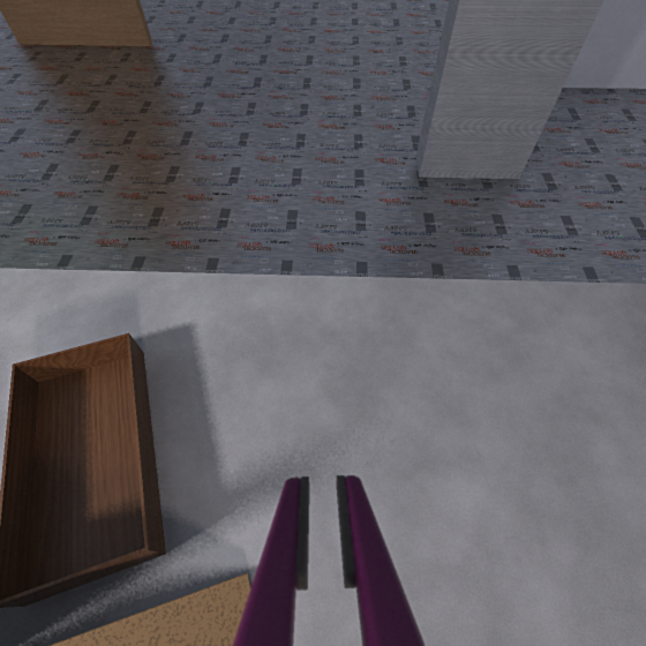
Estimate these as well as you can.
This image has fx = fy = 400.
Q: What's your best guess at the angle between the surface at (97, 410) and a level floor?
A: Around 0°.
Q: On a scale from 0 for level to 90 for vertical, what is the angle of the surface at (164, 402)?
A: Around 0°.
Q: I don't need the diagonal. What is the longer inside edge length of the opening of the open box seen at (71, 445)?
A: Around 13.4 centimeters.
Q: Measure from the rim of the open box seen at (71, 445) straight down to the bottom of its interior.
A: Around 2.5 centimeters.
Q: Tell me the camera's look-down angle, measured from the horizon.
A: Around 56°.
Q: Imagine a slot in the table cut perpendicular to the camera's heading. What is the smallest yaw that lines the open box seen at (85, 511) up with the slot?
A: Around 71°.
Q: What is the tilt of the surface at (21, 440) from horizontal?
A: Around 90°.
